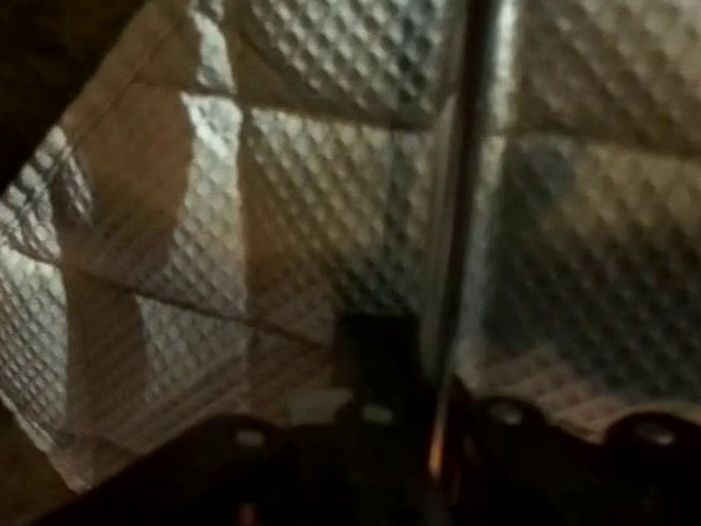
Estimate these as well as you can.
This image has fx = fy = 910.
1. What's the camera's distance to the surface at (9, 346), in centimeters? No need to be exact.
23 cm
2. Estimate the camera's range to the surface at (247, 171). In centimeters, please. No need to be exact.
17 cm
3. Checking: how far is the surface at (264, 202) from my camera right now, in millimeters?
175 mm
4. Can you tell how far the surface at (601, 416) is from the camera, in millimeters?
166 mm
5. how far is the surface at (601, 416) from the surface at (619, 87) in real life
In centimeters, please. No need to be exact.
6 cm
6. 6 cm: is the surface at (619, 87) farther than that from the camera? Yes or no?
yes
